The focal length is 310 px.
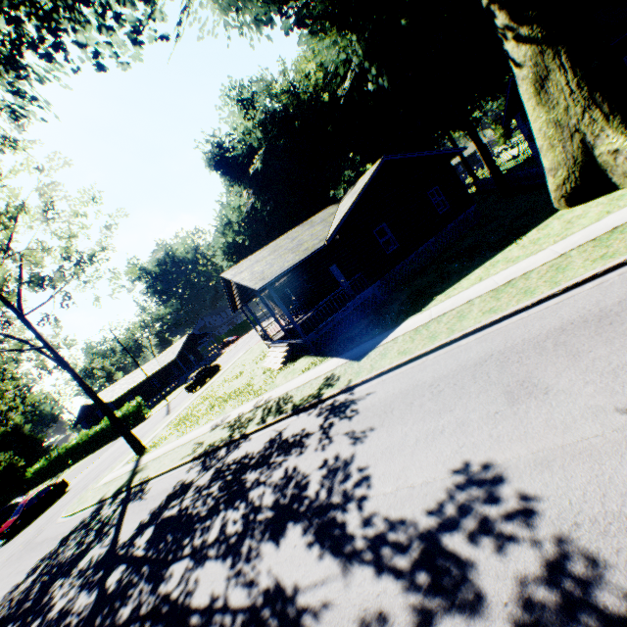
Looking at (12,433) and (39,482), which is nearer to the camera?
(39,482)

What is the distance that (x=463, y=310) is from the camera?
973 cm

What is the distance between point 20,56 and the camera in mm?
17344

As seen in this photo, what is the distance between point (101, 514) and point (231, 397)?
8103mm

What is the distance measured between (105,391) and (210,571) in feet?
182

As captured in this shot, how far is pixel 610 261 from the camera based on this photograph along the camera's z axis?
23.5 ft

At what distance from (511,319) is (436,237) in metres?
13.2

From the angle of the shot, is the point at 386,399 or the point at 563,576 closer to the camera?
the point at 563,576

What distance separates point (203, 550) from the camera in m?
7.17

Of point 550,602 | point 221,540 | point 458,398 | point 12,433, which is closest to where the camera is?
point 550,602

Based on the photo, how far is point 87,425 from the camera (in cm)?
5091

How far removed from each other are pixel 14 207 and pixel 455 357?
2251cm

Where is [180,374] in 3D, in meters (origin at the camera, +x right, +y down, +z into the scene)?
(-25.04, 11.55, 59.12)

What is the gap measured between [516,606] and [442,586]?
31.3 inches

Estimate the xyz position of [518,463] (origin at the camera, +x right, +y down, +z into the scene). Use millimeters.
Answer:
(2862, 2097, 4371)

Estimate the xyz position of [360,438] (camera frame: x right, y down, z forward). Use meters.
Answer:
(1.08, 2.89, 7.27)

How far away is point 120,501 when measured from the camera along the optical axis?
14.8m

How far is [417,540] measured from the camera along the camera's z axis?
14.1 feet

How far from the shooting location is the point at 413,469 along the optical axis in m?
5.44

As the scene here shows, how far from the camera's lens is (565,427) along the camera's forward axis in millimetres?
4414

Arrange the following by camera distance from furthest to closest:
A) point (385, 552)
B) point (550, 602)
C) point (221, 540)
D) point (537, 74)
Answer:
point (537, 74) > point (221, 540) > point (385, 552) > point (550, 602)

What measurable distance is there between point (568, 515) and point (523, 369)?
297 centimetres

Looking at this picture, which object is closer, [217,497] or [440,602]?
[440,602]
